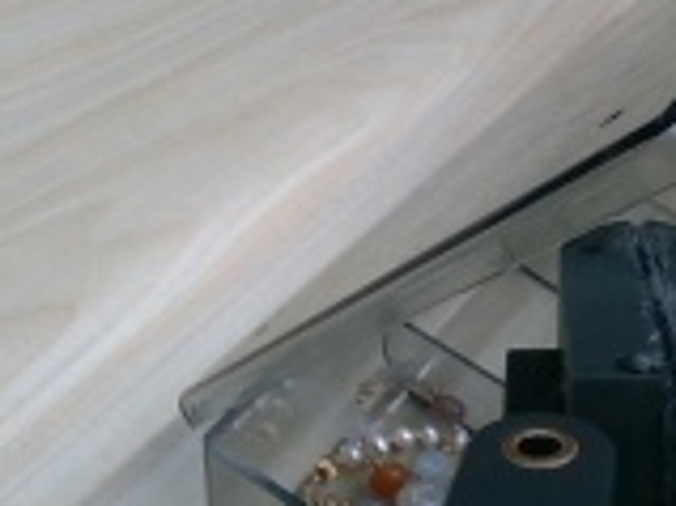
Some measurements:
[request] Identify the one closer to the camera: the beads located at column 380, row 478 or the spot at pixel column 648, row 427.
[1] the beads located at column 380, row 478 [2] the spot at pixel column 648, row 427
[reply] [2]
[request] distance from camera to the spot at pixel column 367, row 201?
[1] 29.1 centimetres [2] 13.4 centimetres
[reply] [1]
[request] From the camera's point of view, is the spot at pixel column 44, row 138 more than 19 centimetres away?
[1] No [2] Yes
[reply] [2]
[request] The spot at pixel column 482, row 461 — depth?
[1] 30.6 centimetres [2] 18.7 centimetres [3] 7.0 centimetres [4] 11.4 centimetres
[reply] [3]
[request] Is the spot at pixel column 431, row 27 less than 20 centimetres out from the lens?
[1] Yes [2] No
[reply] [2]
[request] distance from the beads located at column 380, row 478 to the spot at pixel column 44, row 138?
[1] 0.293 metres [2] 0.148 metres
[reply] [2]
